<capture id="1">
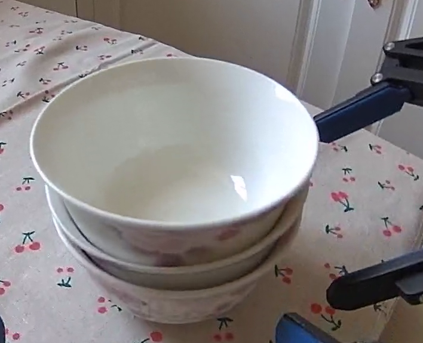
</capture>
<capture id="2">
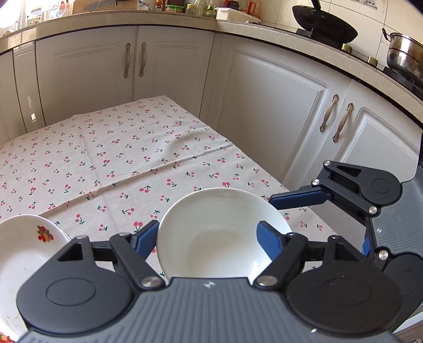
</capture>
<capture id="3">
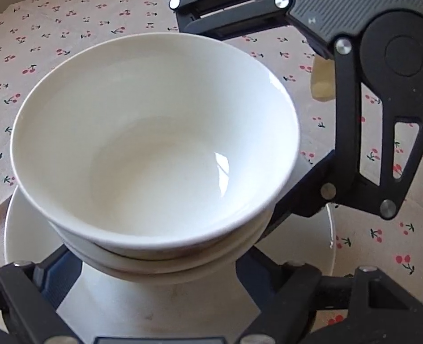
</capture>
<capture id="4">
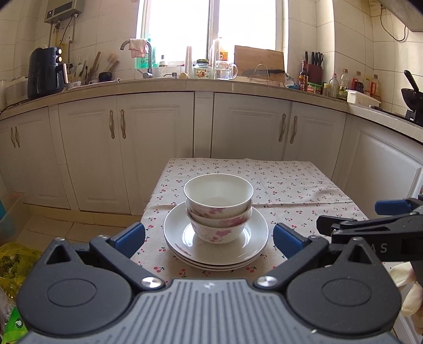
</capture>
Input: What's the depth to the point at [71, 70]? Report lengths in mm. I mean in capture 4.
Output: Around 1029 mm.
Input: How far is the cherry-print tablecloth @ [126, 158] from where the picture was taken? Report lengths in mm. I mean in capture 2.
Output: Around 327 mm.
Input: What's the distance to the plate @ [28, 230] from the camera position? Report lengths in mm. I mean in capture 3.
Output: Around 166 mm.
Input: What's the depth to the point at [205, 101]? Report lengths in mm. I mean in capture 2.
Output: Around 964 mm.
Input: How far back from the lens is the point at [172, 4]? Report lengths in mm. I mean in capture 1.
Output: Around 851 mm.
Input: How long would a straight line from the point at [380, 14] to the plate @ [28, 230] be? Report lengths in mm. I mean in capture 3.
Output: Around 209 mm.
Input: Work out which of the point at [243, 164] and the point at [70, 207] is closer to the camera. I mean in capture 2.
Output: The point at [70, 207].
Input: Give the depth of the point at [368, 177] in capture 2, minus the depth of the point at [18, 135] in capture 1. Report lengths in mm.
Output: -173 mm.
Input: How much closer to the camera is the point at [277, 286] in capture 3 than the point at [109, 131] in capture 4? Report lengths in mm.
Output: 757 mm.
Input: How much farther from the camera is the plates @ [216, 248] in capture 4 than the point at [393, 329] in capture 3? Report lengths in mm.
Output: 248 mm.
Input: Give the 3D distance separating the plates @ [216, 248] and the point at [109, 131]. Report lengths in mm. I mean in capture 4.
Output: Around 823 mm.
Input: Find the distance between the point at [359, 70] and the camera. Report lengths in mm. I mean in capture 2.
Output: Around 358 mm.
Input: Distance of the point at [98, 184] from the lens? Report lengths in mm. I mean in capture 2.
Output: Around 269 mm.
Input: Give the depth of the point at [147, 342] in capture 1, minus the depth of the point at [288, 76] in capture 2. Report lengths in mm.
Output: -399 mm.
